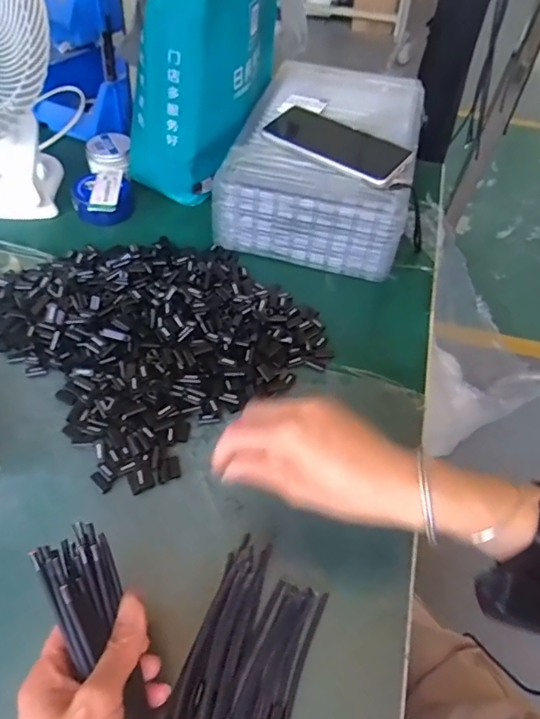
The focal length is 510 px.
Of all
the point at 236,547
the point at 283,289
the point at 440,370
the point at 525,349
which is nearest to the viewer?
the point at 236,547

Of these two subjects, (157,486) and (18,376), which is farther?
(18,376)

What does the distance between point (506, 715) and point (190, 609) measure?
30.4cm

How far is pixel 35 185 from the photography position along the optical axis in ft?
2.124

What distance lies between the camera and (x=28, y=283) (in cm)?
53.6

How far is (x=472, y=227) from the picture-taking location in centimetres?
205.7

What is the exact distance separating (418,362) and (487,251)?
1691 mm

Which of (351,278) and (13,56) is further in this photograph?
(351,278)

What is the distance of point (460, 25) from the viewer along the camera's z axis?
0.996 metres

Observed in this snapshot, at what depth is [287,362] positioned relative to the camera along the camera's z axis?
50.5 cm

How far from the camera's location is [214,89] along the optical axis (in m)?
0.579

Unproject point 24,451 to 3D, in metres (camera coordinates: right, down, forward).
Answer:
(-0.211, 0.080, 0.428)

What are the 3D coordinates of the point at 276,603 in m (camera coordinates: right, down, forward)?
(0.005, 0.177, 0.355)

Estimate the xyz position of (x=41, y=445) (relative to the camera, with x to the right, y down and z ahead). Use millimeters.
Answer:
(-198, 75, 431)

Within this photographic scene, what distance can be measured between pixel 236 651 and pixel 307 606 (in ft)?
0.189

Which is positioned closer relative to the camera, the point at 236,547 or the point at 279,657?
the point at 279,657

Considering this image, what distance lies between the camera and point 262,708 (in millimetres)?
311

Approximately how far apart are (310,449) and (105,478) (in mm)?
193

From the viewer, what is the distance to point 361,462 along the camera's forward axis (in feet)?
1.038

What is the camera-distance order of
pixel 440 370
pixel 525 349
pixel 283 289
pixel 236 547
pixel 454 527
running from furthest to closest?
1. pixel 525 349
2. pixel 440 370
3. pixel 283 289
4. pixel 236 547
5. pixel 454 527

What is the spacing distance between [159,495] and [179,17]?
0.451 metres

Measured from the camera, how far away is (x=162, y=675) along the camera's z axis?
0.307m

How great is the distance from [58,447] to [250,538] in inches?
7.27
